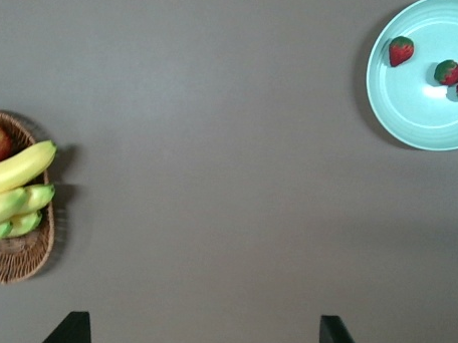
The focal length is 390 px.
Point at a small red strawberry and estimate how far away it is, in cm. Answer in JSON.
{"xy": [402, 47], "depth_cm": 49.3}
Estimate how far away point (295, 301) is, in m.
0.605
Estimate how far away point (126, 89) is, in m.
0.577
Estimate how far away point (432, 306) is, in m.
0.581
